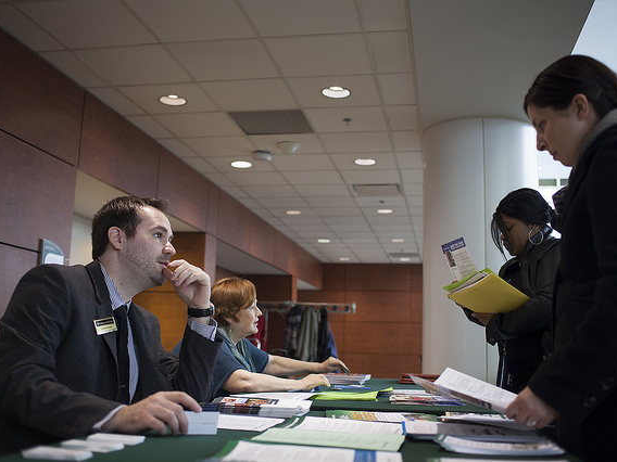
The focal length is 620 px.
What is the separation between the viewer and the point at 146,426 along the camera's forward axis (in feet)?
4.42

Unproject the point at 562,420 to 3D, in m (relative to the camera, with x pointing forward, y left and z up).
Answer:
(1.31, -0.53, -0.40)

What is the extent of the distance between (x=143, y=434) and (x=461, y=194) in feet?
13.2

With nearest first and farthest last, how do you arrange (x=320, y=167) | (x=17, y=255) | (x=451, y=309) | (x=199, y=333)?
(x=199, y=333), (x=17, y=255), (x=451, y=309), (x=320, y=167)

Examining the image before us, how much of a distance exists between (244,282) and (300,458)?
259 centimetres

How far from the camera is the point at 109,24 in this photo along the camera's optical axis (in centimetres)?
389

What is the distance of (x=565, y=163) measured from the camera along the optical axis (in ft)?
4.89

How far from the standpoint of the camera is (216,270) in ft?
36.8

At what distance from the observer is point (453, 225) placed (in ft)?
16.4

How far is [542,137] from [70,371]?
1.39m

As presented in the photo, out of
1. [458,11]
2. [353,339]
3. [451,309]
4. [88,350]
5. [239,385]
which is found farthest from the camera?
[353,339]

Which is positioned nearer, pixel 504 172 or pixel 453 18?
pixel 453 18

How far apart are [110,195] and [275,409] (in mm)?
4300

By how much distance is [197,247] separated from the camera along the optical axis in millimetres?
7405

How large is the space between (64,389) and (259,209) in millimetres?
7709

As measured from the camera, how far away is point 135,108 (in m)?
5.30

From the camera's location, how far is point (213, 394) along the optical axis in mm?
2669

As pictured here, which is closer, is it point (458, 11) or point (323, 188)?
point (458, 11)

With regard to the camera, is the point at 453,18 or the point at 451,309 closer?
the point at 453,18

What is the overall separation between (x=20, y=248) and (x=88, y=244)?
255 centimetres

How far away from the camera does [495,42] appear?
3826mm

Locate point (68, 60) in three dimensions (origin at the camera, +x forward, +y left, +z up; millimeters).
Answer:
(4394, 1685, 1204)

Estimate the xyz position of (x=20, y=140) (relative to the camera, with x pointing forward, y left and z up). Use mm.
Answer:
(4120, 1903, 598)
